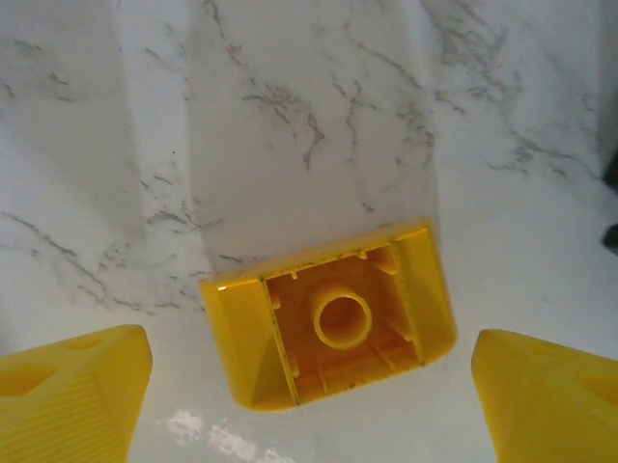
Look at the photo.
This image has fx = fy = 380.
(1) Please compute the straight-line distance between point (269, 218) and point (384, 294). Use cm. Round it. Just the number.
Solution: 4
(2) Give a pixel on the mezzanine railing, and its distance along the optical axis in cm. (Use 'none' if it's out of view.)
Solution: none
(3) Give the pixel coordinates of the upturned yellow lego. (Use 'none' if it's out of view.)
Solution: (328, 329)
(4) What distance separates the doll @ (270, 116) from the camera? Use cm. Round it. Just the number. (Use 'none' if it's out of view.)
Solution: none
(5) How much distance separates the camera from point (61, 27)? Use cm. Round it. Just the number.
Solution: 10
